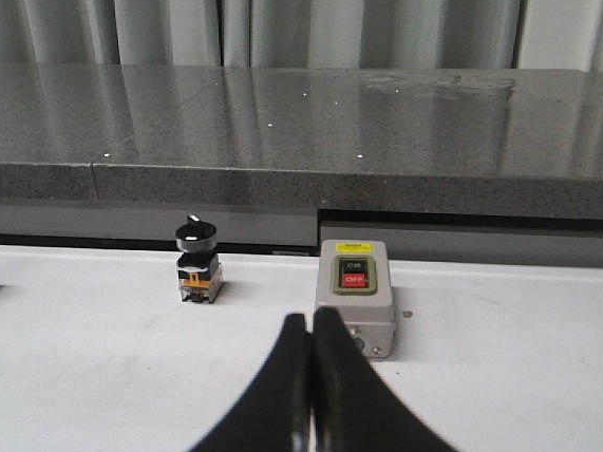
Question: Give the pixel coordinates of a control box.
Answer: (355, 300)

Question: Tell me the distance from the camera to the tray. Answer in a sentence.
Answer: I'd need a view that shows the tray, and this one doesn't.

